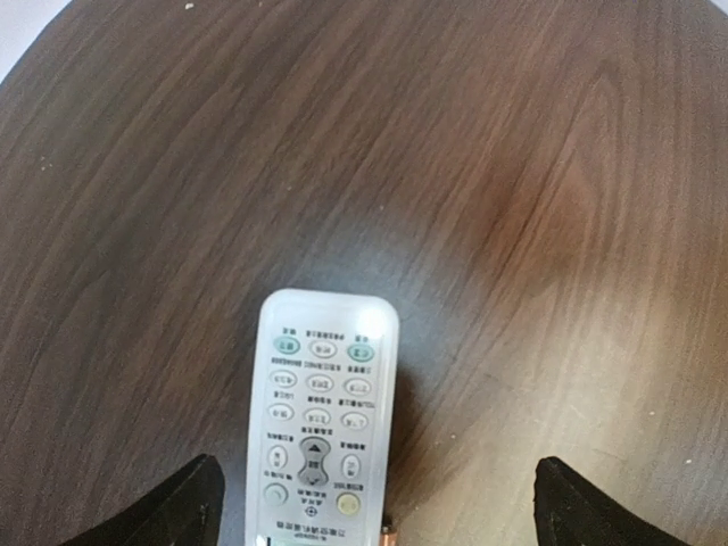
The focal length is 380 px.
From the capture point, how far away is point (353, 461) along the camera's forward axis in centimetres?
11.9

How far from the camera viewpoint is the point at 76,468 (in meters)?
0.14

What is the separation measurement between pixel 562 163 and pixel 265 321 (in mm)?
153

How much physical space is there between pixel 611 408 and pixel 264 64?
24.1 cm

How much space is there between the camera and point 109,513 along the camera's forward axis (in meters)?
0.13

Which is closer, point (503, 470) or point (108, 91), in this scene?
point (503, 470)

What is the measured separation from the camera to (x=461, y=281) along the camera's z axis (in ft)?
0.50

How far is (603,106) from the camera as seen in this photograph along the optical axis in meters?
0.17

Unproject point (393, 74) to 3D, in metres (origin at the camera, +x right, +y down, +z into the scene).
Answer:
(0.010, -0.106, 0.174)

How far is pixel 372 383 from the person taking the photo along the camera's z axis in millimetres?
125

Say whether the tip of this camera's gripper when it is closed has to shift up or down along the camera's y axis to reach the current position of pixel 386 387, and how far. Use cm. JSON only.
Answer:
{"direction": "up", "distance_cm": 1.8}

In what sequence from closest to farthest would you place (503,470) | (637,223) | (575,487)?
(575,487)
(503,470)
(637,223)

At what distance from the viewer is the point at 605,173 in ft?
0.54

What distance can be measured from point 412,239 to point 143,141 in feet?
0.48

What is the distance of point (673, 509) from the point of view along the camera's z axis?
13.2 centimetres

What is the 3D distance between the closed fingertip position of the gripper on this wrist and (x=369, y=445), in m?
0.03

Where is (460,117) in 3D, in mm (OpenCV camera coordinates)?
(41, -80, 169)

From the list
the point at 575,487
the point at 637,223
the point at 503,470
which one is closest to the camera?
the point at 575,487

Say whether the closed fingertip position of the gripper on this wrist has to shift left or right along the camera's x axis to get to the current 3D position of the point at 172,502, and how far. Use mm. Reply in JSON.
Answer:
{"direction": "left", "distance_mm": 45}

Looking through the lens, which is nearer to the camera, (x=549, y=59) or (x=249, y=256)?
(x=249, y=256)

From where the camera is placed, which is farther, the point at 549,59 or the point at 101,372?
the point at 549,59

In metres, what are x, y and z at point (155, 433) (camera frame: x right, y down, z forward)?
(-0.095, 0.065, 0.140)

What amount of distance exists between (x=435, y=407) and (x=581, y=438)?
0.07 meters

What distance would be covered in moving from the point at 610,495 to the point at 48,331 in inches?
11.28

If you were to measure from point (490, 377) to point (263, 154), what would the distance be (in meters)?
0.14

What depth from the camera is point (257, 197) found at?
160mm

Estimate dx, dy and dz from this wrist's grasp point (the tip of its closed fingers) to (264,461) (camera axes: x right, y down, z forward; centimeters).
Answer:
(-3.9, 0.8, 2.7)
